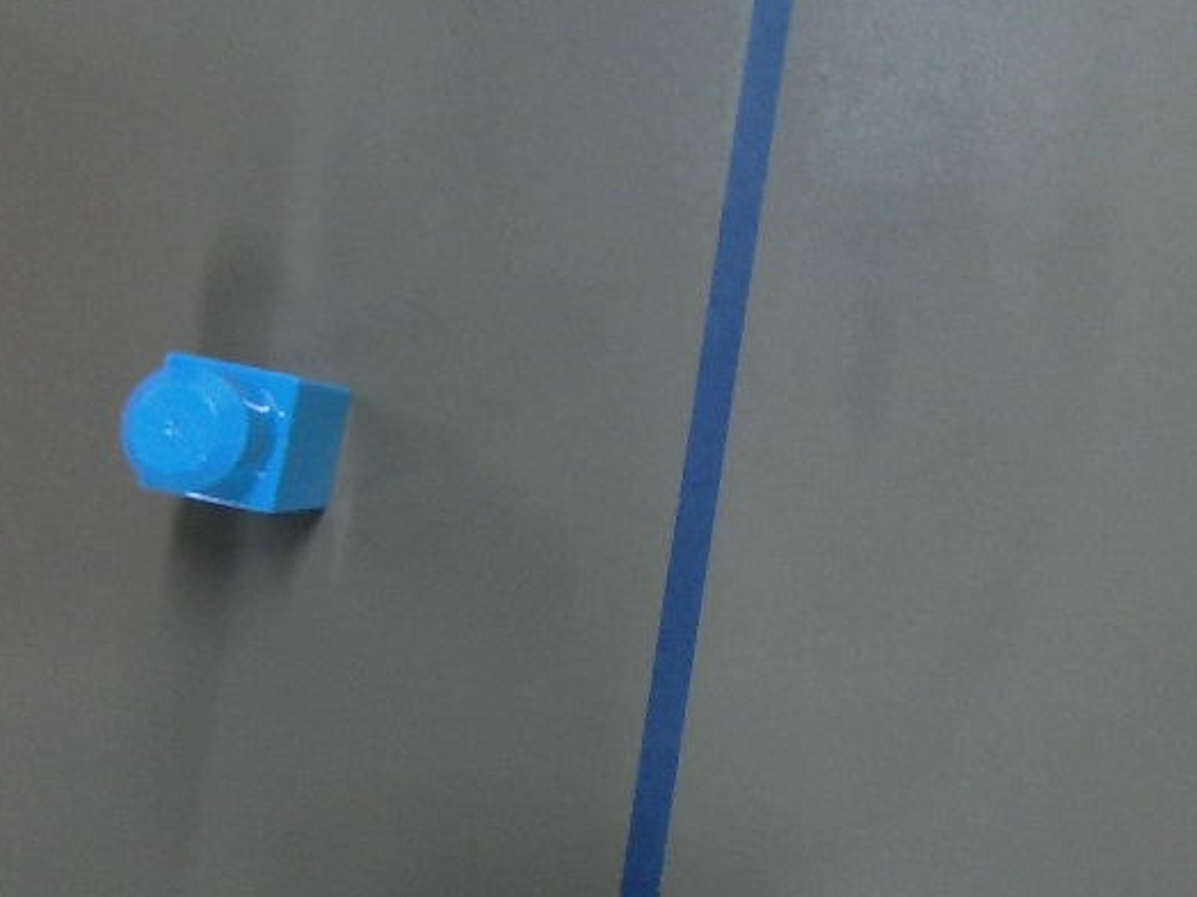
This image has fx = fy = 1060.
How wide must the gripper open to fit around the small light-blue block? The physical width of the small light-blue block comes out to 31 mm.
